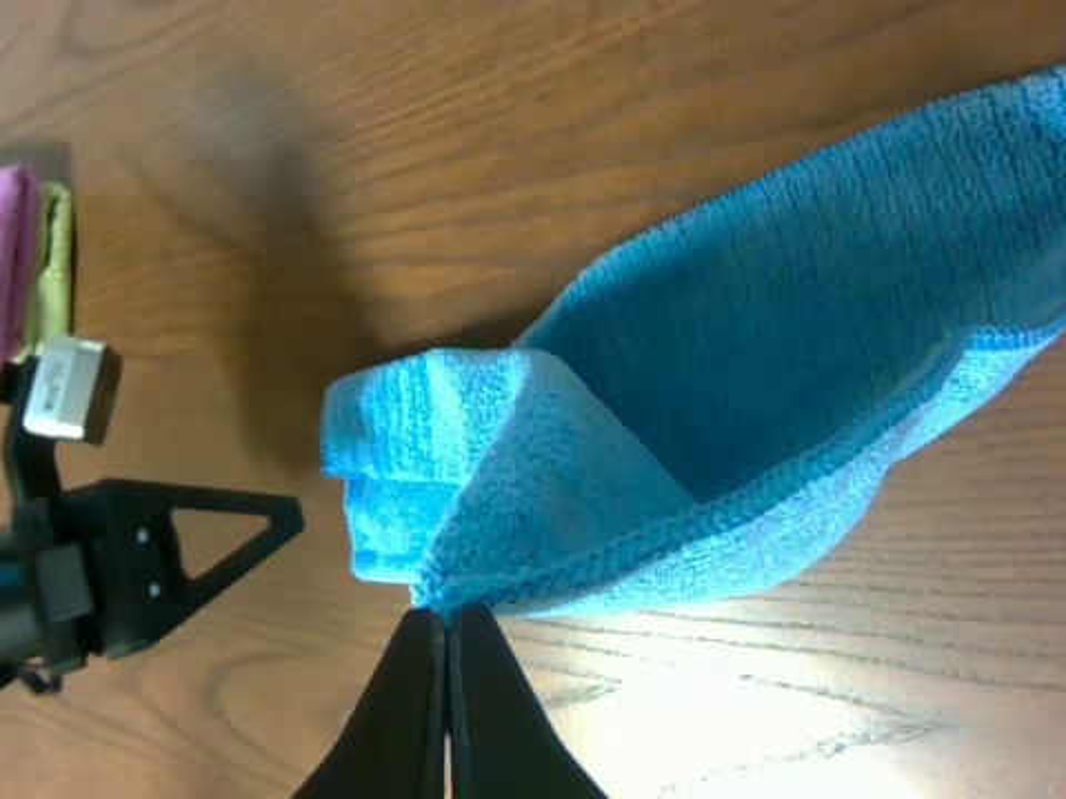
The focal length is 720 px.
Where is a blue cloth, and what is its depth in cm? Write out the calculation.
Location: (840, 354)
Endpoints: (669, 219), (829, 546)
Span in the image = √((829 − 669)² + (546 − 219)²) = 364 px
Actual span ≈ 12.5 cm
Depth = focal length × actual span / span in the image = 720 × 12.5 / 364 = 24.7 cm
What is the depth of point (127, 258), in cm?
48.6
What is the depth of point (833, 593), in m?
0.25
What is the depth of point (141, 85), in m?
0.47
